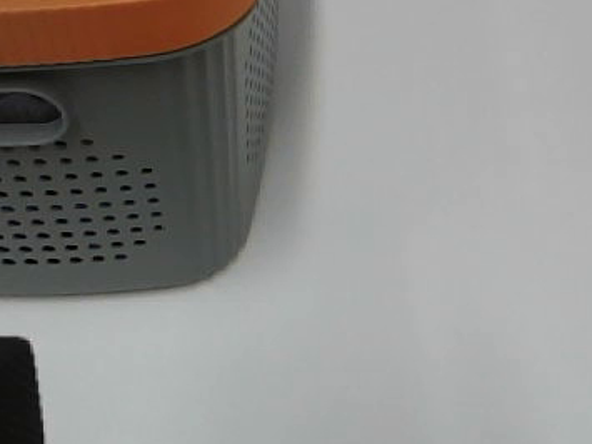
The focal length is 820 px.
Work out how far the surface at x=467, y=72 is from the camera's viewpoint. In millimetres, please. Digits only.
545
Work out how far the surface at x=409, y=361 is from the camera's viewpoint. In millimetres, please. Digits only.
409
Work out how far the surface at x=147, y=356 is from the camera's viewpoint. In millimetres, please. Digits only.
412
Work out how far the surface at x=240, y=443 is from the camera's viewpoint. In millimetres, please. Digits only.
384
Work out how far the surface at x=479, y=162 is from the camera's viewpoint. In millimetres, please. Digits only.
492
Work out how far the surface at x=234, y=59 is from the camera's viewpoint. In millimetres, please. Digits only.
336
